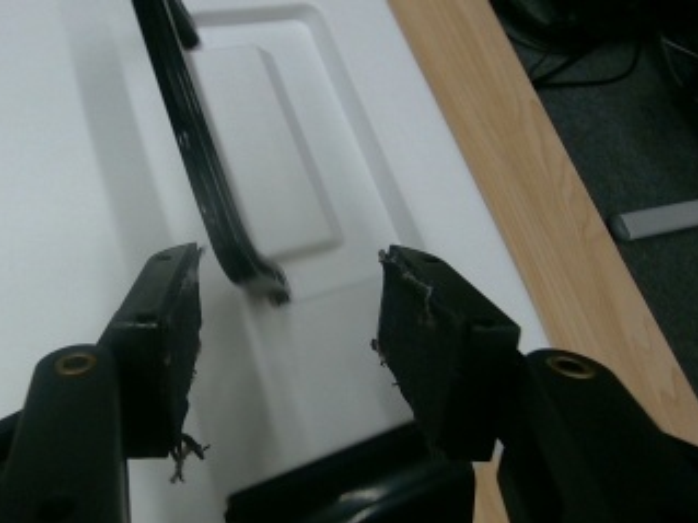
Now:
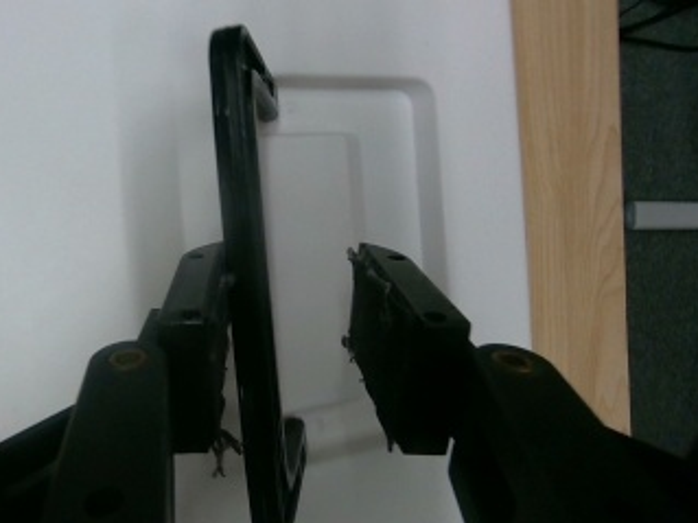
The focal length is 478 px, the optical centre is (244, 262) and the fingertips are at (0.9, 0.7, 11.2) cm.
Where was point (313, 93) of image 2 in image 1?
[226, 27]
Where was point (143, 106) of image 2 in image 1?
[90, 43]
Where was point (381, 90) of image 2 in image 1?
[281, 21]
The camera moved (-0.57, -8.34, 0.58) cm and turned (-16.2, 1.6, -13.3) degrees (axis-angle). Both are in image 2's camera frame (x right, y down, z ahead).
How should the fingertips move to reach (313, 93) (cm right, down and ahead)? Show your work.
In image 1: (226, 27)
Lens distortion: small
Corrected for the turn = (226, 27) rotated by (16.2, -1.6, 13.3) degrees = (292, -172)
Shift in y = -172 - 93 = -265 px
Pixels from centre = -172 - 262 = -434 px
Depth = (focal length × move down - pixels from centre × move ahead) / shift = (478 × (-8.34) - (-434) × 0.58) / (-265) = (-3986.52 - (-251.72)) / (-265) = -3734.8 / (-265) = 14.1 cm
Right of the camera = (x - centre x) × depth / focal length = (313 - 244) × 14.1 / 478 = 2.0 cm
Down from the camera = (y - centre y) × depth / focal length = (93 - 262) × 14.1 / 478 = -5.0 cm
Offset = (right, down, depth) - fingertips = (2.0, -5.0, 14.1) - (0.9, 0.7, 11.2) = (1.1, -5.7, 2.9) cm
Between the fingers? no
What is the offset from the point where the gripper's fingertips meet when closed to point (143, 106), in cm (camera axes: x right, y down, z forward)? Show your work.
In image 1: (90, 43)
Lens distortion: small
Corrected for the turn = (90, 43) rotated by (16.2, -1.6, 13.3) degrees = (125, -195)
Shift in y = -195 - 106 = -301 px
Pixels from centre = -195 - 262 = -457 px
Depth = (focal length × move down - pixels from centre × move ahead) / shift = (478 × (-8.34) - (-457) × 0.58) / (-301) = (-3986.52 - (-265.06)) / (-301) = -3721.46 / (-301) = 12.4 cm
Right of the camera = (x - centre x) × depth / focal length = (143 - 244) × 12.4 / 478 = -2.6 cm
Down from the camera = (y - centre y) × depth / focal length = (106 - 262) × 12.4 / 478 = -4.0 cm
Offset = (right, down, depth) - fingertips = (-2.6, -4.0, 12.4) - (0.9, 0.7, 11.2) = (-3.5, -4.7, 1.2) cm
Between the fingers? no
